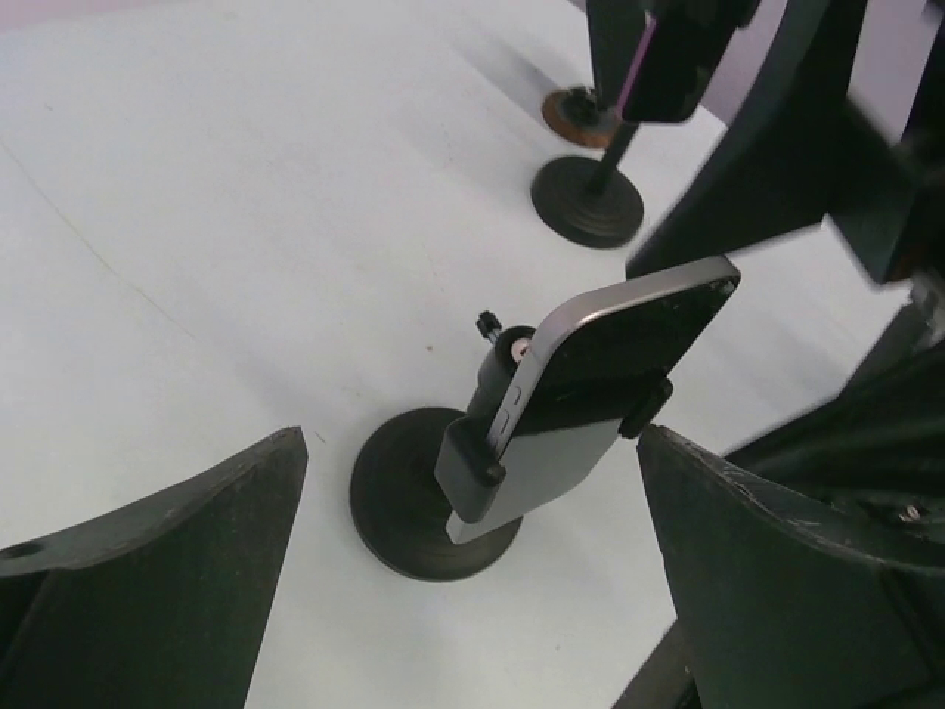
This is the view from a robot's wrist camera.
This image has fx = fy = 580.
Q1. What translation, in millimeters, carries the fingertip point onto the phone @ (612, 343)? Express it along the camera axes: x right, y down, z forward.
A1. (41, -22, 17)

